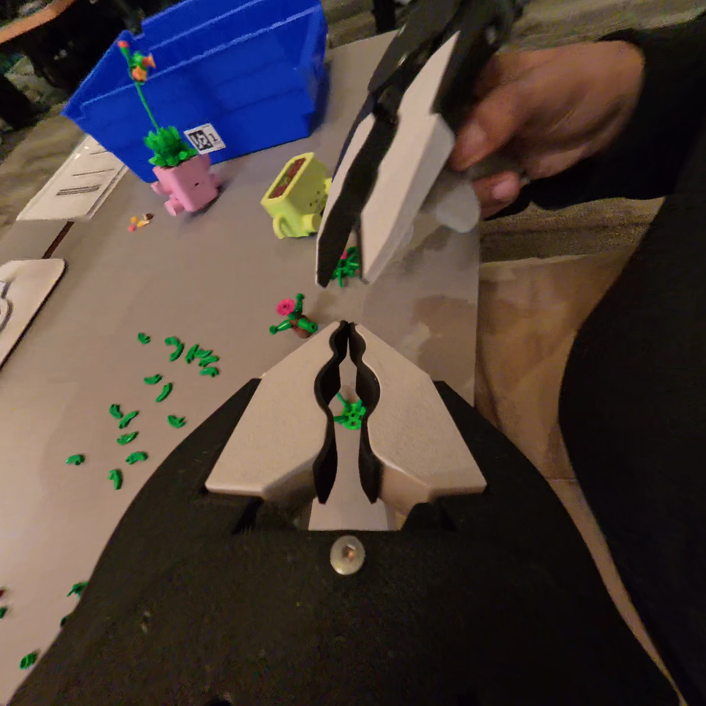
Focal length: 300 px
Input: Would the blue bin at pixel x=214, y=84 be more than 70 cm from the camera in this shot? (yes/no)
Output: No
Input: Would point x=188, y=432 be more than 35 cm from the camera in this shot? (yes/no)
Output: No
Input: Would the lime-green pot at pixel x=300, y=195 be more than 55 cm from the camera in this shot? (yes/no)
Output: No
